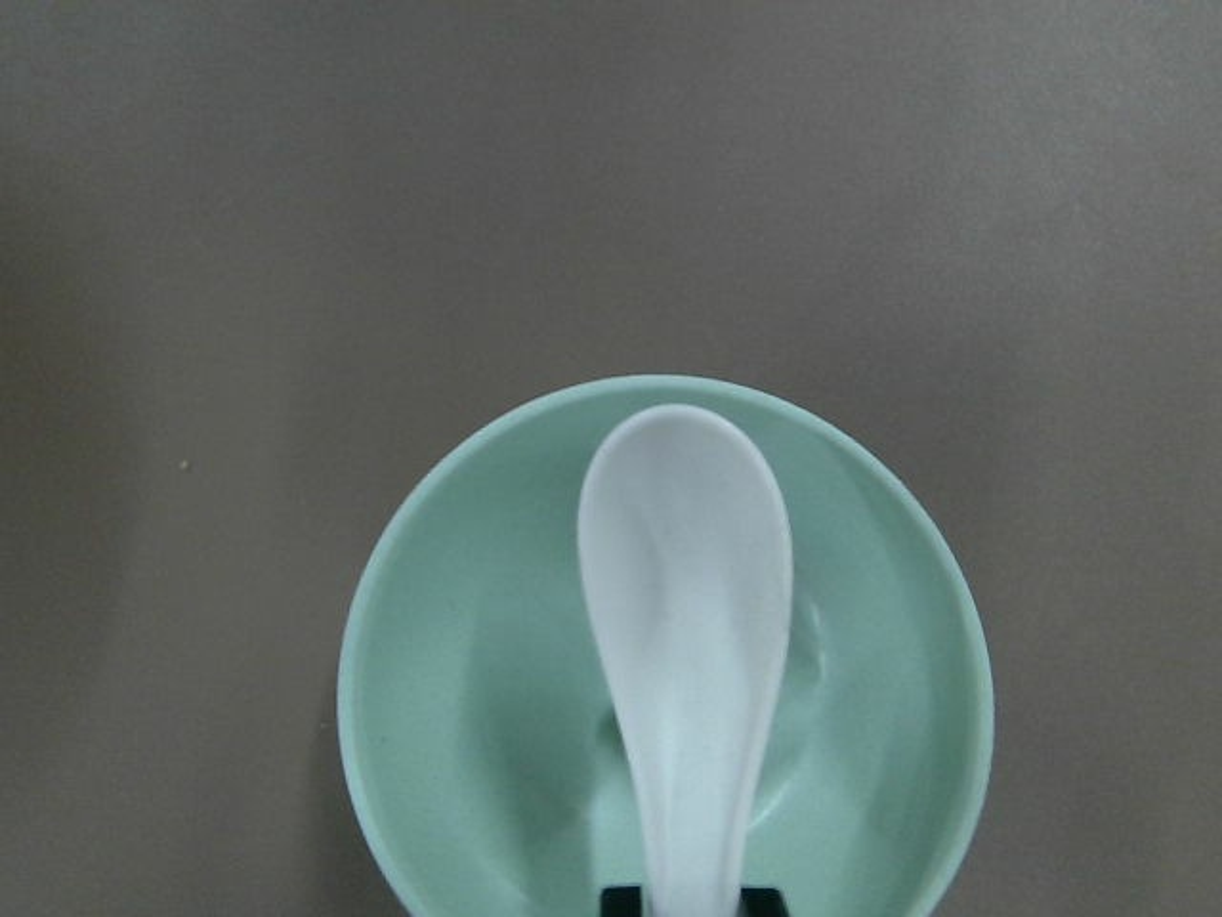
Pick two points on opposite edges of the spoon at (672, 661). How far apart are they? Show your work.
Real size ≈ 3.4 cm
Edge pixels: (600, 661), (785, 661)
Size in pixels = 785 - 600 = 185 px
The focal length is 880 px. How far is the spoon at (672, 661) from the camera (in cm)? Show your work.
Depth = focal length · real size / size in pixels = 880 · 3.4 / 185 = 16.2 cm
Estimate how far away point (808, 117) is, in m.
0.245
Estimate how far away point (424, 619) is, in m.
0.205
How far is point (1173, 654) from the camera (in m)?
0.223
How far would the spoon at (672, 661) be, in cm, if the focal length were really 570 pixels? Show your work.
Depth = focal length · real size / size in pixels = 570 · 3.4 / 185 = 10.5 cm
